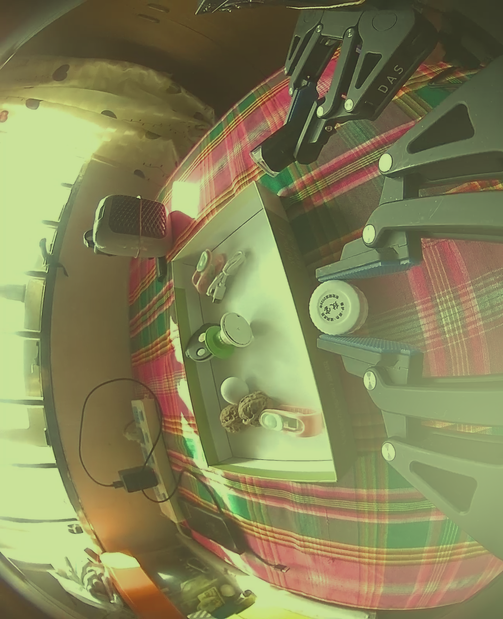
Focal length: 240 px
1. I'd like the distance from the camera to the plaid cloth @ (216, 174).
298 millimetres.
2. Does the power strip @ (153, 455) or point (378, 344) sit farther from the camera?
The power strip @ (153, 455).
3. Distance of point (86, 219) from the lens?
460 millimetres.
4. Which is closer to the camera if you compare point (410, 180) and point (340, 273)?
Point (410, 180).
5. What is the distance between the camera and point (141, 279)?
458 millimetres.
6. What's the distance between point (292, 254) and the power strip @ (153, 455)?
402 millimetres.
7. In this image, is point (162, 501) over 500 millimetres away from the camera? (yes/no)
No.
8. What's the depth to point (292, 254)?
177 millimetres.
